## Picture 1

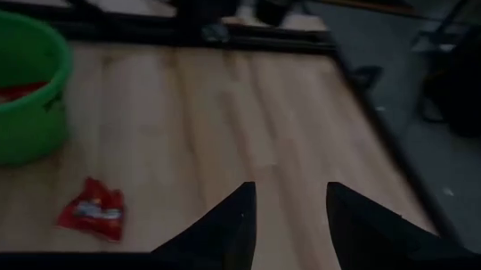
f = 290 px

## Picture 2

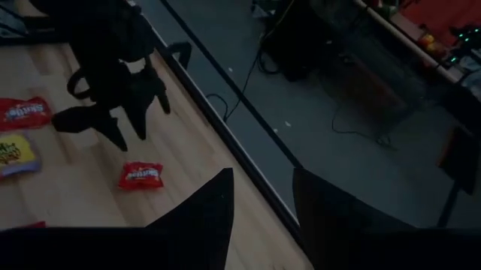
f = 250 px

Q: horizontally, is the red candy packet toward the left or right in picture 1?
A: left
